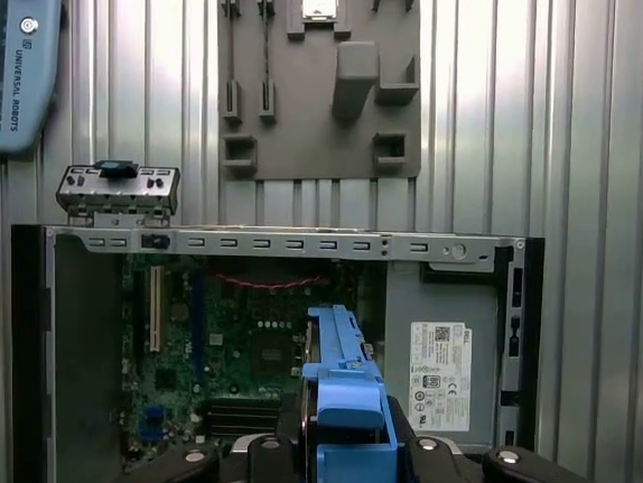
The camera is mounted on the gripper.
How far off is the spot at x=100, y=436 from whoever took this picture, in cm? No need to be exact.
41 cm.
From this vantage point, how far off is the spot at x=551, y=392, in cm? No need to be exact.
The camera is 47 cm from the spot at x=551, y=392.
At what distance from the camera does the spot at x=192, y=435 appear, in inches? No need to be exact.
18 in.
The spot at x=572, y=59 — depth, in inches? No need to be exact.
18 in or so.
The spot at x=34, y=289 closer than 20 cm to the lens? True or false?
false
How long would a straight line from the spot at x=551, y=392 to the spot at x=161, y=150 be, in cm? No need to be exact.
Best guess: 49 cm.
